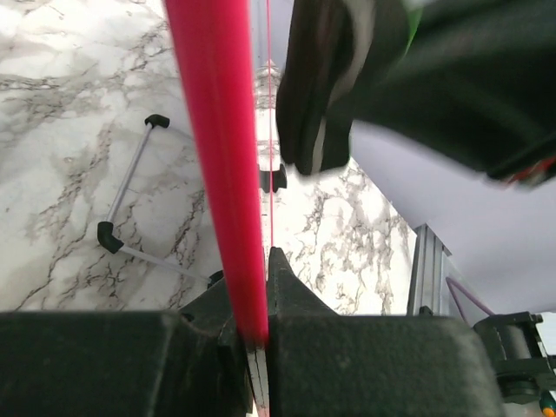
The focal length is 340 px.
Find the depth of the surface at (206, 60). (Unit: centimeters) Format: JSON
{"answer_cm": 3.3}
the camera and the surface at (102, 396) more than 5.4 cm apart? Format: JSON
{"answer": false}
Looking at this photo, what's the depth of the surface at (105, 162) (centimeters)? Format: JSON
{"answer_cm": 28.7}
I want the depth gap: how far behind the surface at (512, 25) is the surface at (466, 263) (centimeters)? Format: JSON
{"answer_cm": 60.5}
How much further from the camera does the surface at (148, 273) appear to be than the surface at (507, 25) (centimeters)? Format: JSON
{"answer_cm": 17.4}
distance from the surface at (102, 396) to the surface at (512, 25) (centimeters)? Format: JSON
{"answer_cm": 12.3}
